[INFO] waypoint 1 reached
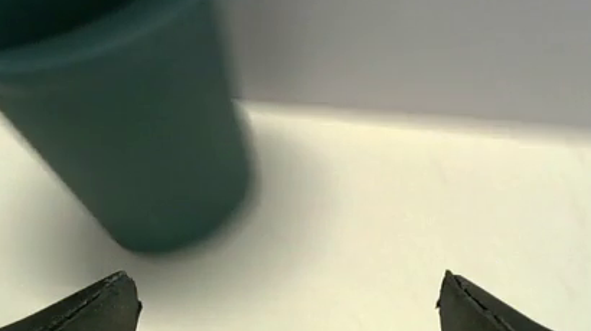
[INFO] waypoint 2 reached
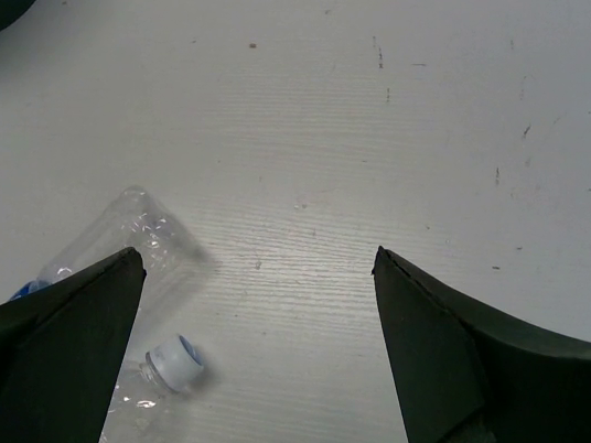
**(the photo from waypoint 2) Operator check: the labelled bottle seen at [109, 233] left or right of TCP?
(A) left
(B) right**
A

